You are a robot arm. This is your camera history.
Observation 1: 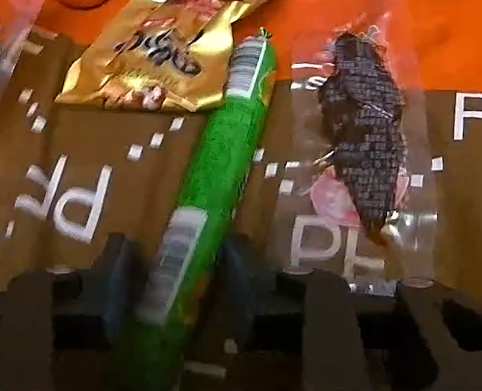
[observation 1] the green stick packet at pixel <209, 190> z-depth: 16.2 cm
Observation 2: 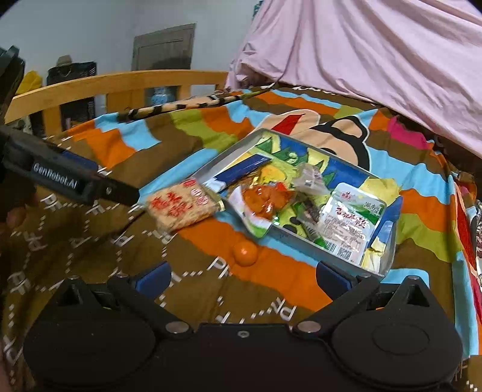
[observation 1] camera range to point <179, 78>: 18.7 cm
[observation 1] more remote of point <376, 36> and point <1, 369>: point <376, 36>
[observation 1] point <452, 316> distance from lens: 8.6 cm
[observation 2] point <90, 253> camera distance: 22.8 cm
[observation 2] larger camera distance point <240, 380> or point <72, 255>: point <72, 255>
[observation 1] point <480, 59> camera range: 19.1 cm
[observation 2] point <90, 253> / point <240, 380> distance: 26.9 cm
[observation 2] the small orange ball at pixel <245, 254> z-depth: 28.4 cm
